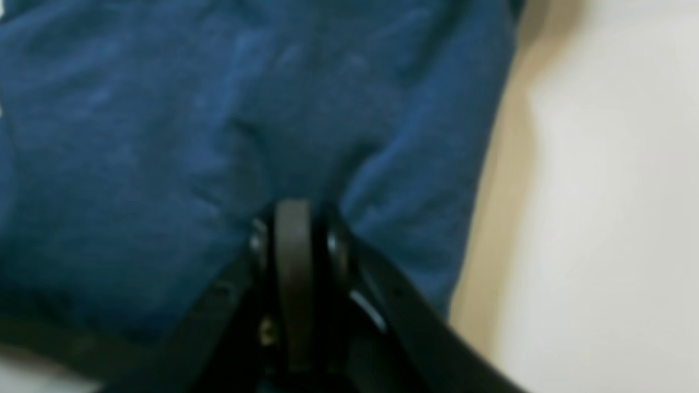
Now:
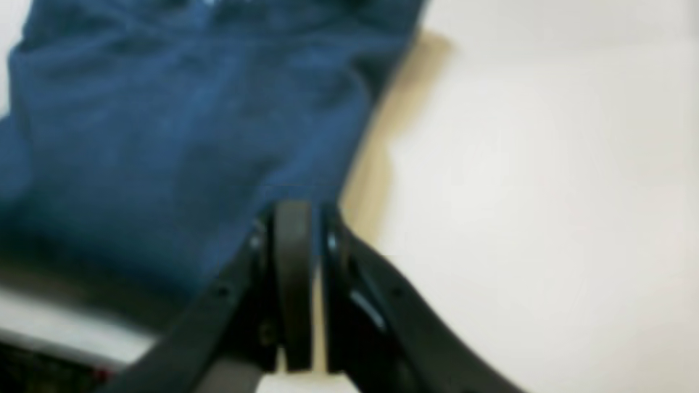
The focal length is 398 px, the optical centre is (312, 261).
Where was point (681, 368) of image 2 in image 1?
out of view
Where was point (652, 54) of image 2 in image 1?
out of view
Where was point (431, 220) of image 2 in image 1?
[588, 268]
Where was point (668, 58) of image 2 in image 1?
out of view
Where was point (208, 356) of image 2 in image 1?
on the gripper
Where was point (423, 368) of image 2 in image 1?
on the gripper
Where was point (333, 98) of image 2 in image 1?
[423, 65]
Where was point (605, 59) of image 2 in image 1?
out of view
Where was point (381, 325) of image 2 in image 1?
on the gripper
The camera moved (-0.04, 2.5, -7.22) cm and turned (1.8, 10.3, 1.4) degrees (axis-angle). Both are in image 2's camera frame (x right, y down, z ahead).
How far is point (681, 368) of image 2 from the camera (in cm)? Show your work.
Match in image 1: out of view, so can't triangulate
Depth ≈ 18.8 cm
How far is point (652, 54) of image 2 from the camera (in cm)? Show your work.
Match in image 1: out of view, so can't triangulate
Depth ≈ 22.9 cm
